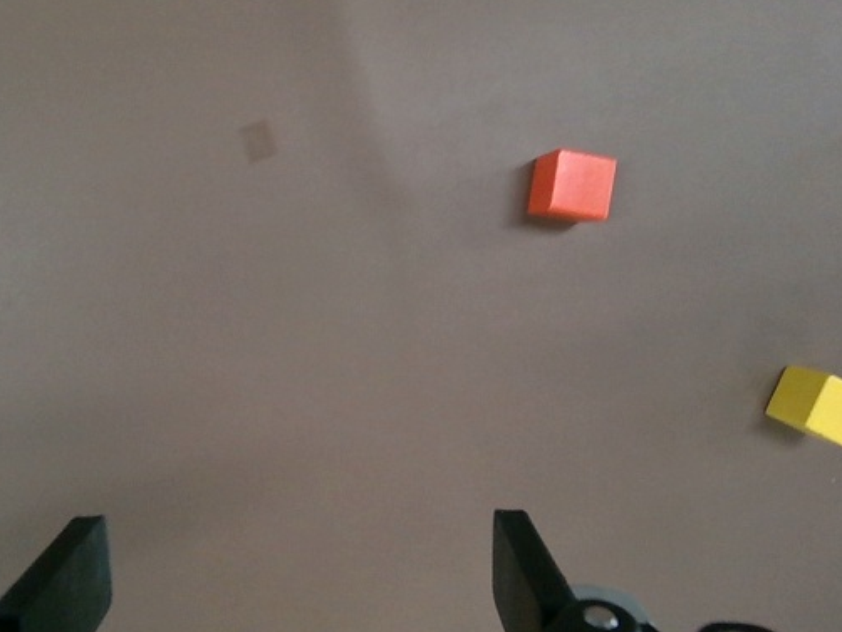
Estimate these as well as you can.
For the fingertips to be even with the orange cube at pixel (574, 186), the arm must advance 0.360 m.
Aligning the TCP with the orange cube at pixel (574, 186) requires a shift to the right.
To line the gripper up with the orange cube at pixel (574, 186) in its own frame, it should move 0.191 m right and 0.104 m up.
